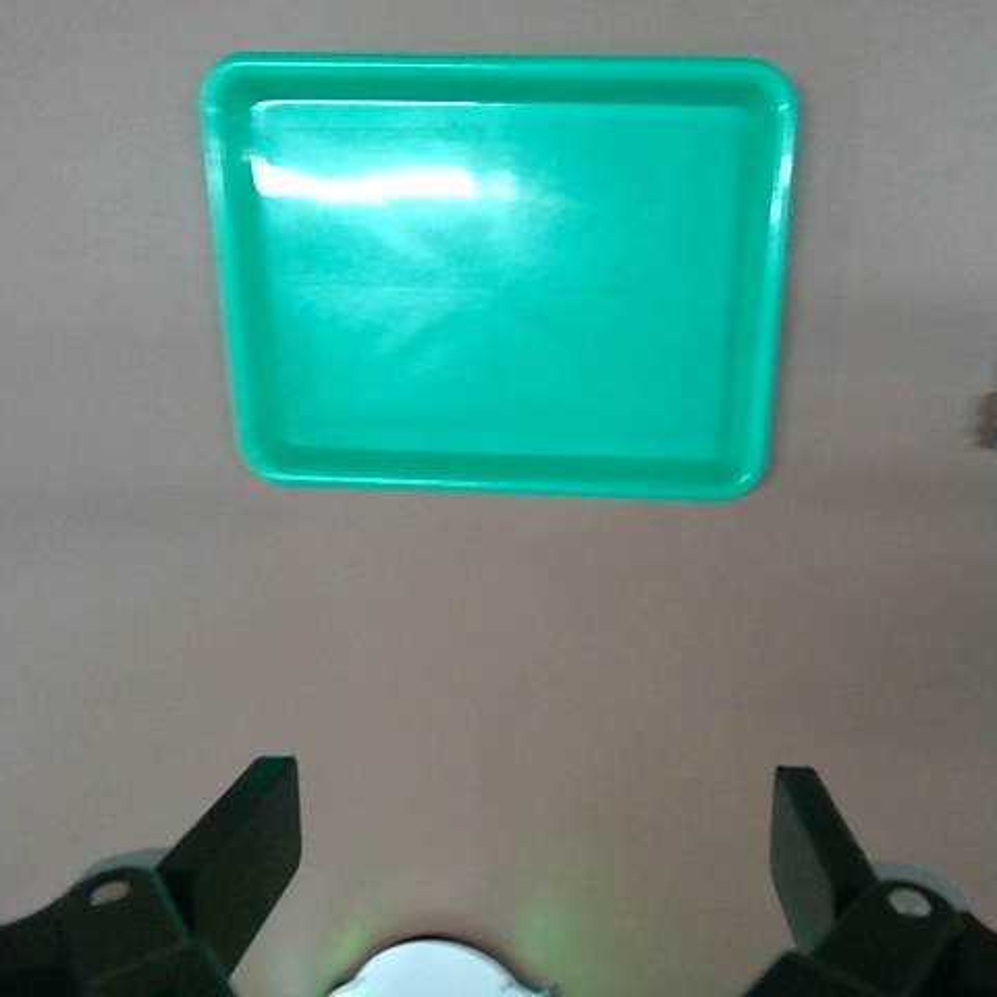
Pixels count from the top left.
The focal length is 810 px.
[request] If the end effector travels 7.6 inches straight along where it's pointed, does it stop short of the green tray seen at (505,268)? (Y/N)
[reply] Y.
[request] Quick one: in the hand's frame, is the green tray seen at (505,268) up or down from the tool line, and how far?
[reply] 7.1 inches up.
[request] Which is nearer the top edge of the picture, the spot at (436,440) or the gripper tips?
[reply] The spot at (436,440).
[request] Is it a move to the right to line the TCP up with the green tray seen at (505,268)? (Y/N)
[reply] N.
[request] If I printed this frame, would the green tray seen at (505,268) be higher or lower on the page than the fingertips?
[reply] Higher.
